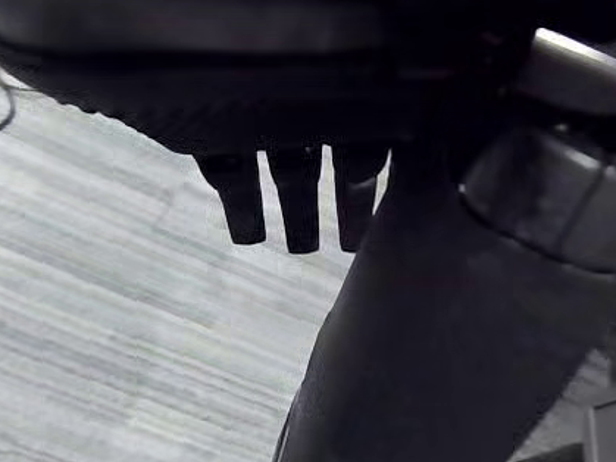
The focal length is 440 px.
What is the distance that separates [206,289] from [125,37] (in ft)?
1.983

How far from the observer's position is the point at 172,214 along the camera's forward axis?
2.255 ft

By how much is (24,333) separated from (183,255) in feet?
0.684

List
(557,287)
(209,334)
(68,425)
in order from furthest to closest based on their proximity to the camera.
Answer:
1. (209,334)
2. (68,425)
3. (557,287)

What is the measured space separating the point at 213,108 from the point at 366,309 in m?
0.038

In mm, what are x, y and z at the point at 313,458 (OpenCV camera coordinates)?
(1, 39, 74)

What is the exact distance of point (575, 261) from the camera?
0.046 metres

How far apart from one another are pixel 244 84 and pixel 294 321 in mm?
610

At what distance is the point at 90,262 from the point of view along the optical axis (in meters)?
0.614

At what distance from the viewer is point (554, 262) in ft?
0.154

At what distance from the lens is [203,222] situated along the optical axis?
2.279 feet

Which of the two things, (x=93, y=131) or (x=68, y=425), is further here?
(x=93, y=131)

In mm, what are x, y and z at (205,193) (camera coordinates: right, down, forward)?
(-160, -58, 724)

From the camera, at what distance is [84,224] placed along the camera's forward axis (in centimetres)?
64.0

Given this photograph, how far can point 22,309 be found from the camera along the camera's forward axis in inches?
22.13

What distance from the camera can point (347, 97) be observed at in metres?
0.065

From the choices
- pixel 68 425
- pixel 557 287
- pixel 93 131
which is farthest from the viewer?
pixel 93 131

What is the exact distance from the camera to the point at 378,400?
6.4 centimetres

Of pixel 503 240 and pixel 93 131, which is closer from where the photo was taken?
pixel 503 240

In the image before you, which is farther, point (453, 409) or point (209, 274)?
point (209, 274)

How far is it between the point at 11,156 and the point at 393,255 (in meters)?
0.742

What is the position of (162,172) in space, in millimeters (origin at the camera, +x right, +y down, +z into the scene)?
(-222, -88, 720)

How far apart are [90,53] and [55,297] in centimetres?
60.4
